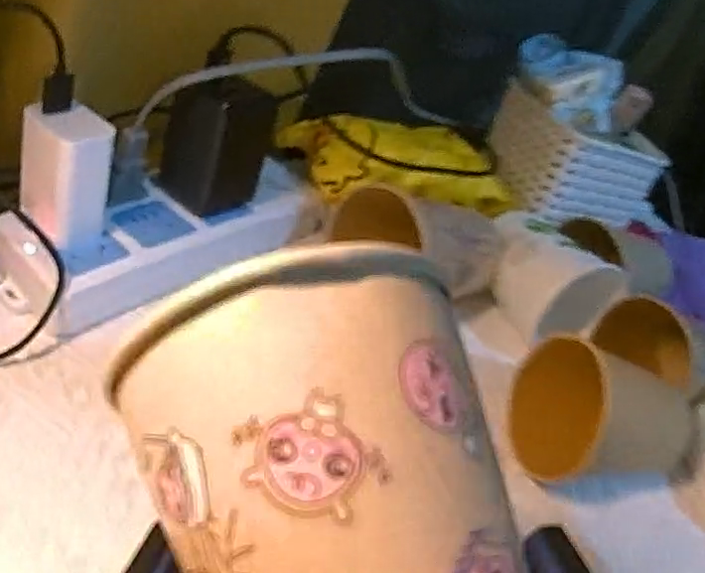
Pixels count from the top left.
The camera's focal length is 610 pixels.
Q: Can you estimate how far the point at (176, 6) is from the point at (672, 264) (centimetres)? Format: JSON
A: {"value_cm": 40.3}
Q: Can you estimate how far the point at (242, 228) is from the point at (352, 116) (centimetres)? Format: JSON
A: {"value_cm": 12.6}
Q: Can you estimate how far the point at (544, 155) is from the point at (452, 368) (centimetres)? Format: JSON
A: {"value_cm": 32.6}
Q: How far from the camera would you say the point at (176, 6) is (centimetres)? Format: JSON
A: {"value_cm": 27.2}
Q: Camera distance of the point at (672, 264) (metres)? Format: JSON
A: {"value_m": 0.445}
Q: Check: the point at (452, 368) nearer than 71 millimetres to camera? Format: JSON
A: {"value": false}
